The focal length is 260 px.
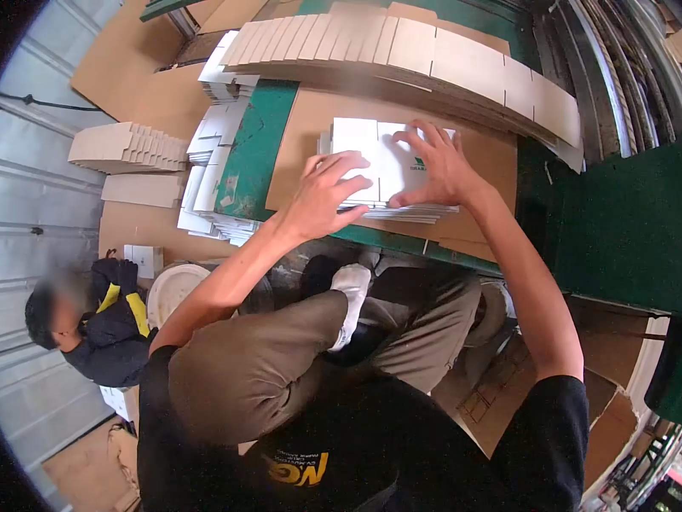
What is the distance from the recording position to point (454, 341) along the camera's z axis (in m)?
0.570

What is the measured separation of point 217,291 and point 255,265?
6.4cm

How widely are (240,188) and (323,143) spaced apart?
19.7cm

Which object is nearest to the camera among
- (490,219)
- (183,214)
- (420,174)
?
(490,219)

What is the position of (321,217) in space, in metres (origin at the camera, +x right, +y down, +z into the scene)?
(-0.027, -0.052, 0.353)

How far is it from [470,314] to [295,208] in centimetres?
51.2

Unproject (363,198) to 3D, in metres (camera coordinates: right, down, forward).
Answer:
(0.034, -0.088, 0.390)

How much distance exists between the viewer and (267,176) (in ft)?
1.603

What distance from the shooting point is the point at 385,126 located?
39.8 centimetres

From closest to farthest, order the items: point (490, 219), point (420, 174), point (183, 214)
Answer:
1. point (490, 219)
2. point (420, 174)
3. point (183, 214)

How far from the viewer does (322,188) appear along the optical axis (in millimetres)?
337

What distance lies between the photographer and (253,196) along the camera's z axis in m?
0.490

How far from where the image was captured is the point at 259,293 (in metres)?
0.900

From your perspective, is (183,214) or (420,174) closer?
(420,174)

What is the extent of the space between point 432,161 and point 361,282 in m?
0.379

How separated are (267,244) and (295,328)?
124 mm

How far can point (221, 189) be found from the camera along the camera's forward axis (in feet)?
1.626

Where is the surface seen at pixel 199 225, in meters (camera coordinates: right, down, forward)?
(-0.471, -0.100, 0.776)

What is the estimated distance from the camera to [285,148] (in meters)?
0.488

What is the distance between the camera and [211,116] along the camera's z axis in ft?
2.537

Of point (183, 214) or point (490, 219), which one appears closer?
point (490, 219)

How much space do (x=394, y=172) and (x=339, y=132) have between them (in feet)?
0.363
